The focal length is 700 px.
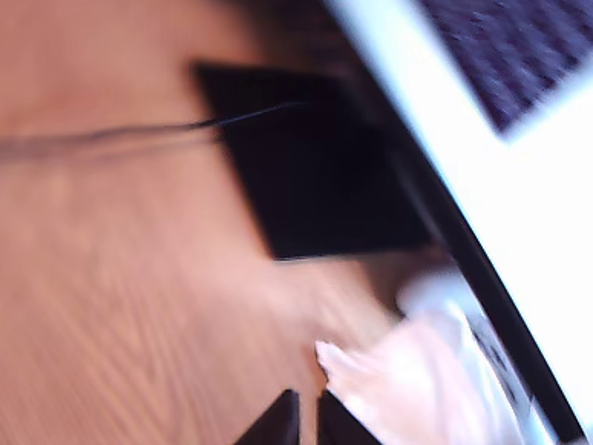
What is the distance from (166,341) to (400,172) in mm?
314

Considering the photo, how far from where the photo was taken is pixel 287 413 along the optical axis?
11.6cm

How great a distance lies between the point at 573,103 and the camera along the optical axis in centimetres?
36.6

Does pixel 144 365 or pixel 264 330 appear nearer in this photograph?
pixel 144 365

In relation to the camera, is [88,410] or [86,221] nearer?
[88,410]

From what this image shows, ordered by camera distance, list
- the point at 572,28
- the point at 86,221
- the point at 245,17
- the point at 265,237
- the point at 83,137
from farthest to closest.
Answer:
the point at 245,17, the point at 265,237, the point at 83,137, the point at 86,221, the point at 572,28

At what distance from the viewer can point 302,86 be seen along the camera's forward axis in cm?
62.6

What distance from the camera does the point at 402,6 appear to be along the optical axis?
44.1 cm

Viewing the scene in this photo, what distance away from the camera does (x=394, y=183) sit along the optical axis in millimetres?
619

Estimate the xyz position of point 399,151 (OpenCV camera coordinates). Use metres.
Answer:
(0.065, -0.045, 0.442)

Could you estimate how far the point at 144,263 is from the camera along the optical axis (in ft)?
1.38

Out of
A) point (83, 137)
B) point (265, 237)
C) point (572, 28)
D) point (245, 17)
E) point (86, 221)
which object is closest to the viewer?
point (572, 28)

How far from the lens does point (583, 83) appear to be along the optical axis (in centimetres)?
36.3

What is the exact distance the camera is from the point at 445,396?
0.43 m

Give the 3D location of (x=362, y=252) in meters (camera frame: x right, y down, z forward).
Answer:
(0.052, 0.024, 0.544)

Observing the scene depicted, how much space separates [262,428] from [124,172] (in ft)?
1.20

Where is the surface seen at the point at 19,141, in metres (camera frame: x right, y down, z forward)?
(-0.166, -0.048, 0.422)

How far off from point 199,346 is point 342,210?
7.62 inches

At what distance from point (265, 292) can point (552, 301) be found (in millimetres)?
181

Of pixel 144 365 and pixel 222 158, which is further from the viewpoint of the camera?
pixel 222 158

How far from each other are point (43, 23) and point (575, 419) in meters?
0.42

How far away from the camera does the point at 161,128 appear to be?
50.0 cm

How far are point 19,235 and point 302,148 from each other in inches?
10.04
